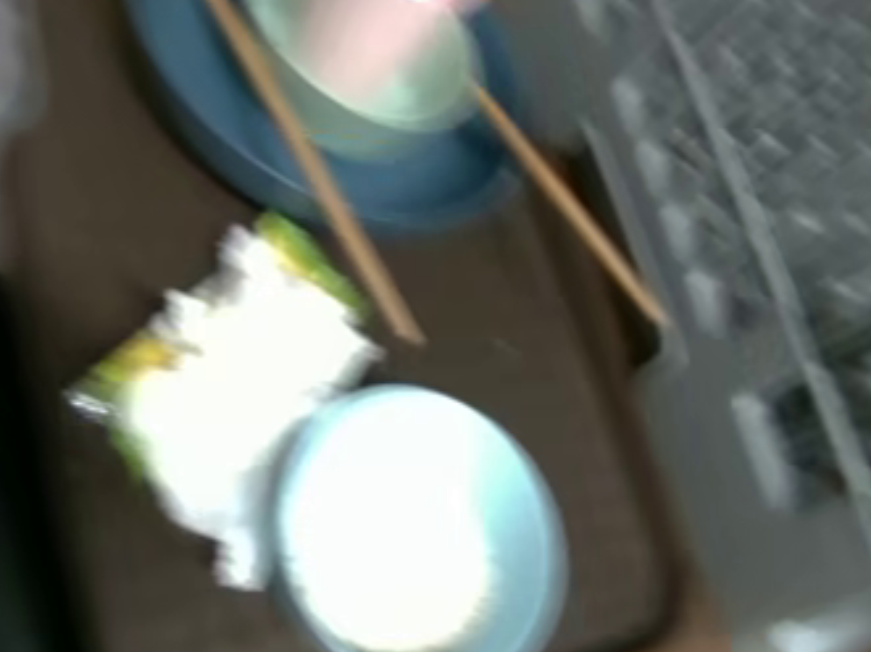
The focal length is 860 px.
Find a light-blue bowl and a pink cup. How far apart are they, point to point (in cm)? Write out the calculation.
Light-blue bowl: pixel (398, 429), depth ≈ 37.0 cm
Pink cup: pixel (380, 9), depth ≈ 37.1 cm
Offset across the image ≈ 18.4 cm
Depth offset = 37.1 − 37.0 = 0.1 cm
Total distance = √(offset across the image² + depth offset²) = √(18.4² + 0.1²) = 18.4 cm
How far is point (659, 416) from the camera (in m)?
0.476
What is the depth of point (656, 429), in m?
0.478
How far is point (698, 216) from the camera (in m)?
0.452
